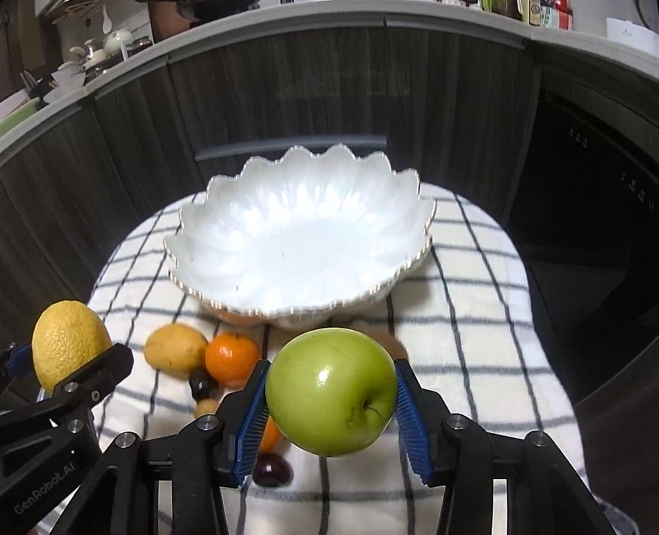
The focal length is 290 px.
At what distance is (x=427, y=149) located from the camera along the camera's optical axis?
73.7 cm

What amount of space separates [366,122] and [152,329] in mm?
695

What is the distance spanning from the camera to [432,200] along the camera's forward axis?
0.275m

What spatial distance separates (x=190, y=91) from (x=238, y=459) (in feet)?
2.994

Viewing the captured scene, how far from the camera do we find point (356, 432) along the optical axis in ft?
0.263

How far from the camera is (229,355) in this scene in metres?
0.213

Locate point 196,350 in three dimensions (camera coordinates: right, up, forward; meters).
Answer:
(-0.115, -0.070, 0.228)

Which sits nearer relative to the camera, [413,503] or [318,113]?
[413,503]

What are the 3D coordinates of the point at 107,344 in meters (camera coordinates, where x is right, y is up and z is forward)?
(-0.121, -0.039, 0.121)

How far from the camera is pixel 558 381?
196mm

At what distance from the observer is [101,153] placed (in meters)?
0.774

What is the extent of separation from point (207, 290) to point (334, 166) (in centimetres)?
23.9

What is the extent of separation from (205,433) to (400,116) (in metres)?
0.793

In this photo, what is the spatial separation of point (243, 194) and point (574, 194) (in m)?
0.819

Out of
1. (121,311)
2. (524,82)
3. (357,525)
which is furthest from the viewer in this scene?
(524,82)

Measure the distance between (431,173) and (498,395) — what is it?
2.351 ft

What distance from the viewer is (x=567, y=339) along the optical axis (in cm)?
54.8

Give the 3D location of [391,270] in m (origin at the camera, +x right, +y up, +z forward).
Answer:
(0.061, -0.003, 0.284)

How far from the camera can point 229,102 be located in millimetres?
699

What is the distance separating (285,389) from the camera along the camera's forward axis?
8.6cm

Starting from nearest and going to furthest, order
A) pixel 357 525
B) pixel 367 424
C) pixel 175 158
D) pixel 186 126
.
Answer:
pixel 367 424
pixel 357 525
pixel 186 126
pixel 175 158

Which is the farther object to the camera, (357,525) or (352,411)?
(357,525)

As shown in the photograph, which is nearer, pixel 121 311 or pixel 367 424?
pixel 367 424
